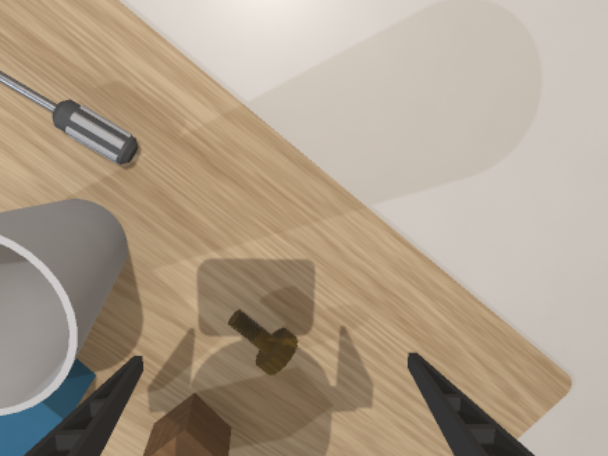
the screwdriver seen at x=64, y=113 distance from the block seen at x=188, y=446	20.1 centimetres
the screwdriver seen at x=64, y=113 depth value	22.9 centimetres
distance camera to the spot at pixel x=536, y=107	26.9 centimetres
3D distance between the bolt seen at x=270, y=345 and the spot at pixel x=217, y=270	5.6 centimetres
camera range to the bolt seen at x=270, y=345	27.0 centimetres
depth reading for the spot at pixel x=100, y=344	28.1 centimetres
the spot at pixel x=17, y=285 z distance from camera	23.5 centimetres
